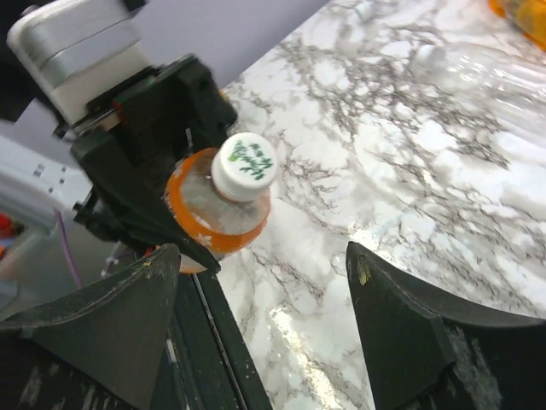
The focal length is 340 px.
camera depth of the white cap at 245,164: 16 cm.
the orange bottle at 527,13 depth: 43 cm.
